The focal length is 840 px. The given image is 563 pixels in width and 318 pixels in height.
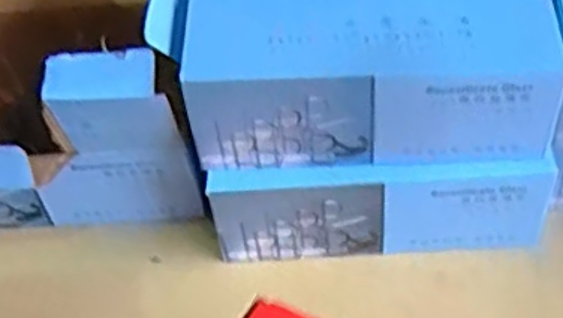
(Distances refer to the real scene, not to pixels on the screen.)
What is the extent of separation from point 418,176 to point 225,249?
0.194 metres

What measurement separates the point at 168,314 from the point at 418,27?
33.9 cm

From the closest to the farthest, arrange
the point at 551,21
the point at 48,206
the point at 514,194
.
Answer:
1. the point at 551,21
2. the point at 514,194
3. the point at 48,206

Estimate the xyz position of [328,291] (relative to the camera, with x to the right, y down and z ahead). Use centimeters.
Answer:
(4.3, 12.0, 76.4)

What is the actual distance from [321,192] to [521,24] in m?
0.214

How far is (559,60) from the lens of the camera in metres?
0.620

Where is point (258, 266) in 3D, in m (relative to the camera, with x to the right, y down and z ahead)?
(-0.021, 0.098, 0.778)

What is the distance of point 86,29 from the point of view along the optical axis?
0.862m

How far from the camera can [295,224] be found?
73.9 centimetres

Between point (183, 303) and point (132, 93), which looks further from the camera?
point (183, 303)

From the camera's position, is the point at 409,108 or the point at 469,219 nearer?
the point at 409,108

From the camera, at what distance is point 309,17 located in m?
0.666

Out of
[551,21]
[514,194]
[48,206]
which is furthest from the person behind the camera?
[48,206]

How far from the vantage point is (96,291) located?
781mm

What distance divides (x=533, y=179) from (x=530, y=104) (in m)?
0.088

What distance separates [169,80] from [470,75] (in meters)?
0.233

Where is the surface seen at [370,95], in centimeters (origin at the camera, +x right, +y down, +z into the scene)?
(6.8, -4.8, 63.5)

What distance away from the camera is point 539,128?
657 millimetres

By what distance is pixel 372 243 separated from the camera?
0.764 metres

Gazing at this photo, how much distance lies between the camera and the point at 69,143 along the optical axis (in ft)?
2.359

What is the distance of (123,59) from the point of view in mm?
662

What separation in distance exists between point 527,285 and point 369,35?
0.278 meters

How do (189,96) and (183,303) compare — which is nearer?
(189,96)
